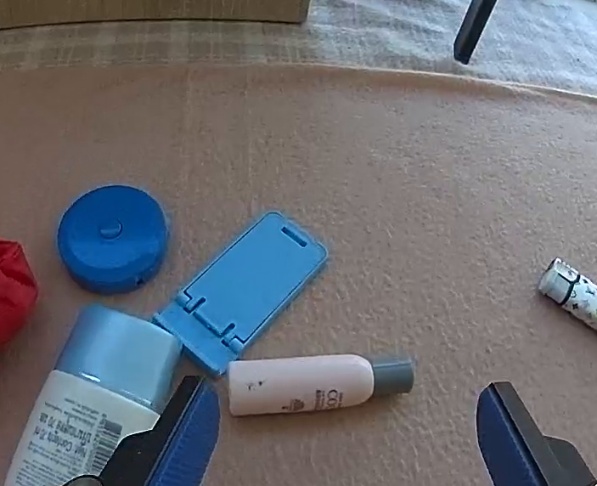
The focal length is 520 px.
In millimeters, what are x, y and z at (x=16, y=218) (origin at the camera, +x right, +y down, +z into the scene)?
(-137, -12, 227)

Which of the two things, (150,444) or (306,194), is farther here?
(306,194)

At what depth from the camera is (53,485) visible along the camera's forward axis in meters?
0.145

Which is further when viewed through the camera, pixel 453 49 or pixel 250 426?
pixel 453 49

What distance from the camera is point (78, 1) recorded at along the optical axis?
0.298 meters

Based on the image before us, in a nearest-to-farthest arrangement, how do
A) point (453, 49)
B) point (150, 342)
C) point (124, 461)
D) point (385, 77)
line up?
point (124, 461), point (150, 342), point (385, 77), point (453, 49)

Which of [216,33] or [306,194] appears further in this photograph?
[216,33]

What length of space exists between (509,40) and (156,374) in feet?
1.191

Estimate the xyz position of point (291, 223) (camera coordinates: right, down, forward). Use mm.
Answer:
(-3, -9, 240)

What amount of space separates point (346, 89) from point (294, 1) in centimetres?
8.0

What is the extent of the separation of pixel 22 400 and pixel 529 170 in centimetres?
29.4

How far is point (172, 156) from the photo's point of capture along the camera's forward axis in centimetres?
25.8

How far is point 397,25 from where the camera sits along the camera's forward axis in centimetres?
35.6

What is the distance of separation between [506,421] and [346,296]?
0.141m

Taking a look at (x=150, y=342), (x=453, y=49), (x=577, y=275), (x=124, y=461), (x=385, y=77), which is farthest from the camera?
(x=453, y=49)

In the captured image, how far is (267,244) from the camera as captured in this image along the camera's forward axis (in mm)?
233

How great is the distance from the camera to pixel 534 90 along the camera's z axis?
1.093 feet

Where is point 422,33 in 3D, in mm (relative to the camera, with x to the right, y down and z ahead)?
(89, -155, 356)

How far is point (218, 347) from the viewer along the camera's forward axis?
20.7cm

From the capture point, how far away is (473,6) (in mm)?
328

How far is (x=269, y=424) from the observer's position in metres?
0.195

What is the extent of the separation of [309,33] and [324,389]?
244 millimetres

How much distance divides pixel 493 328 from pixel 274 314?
0.103m
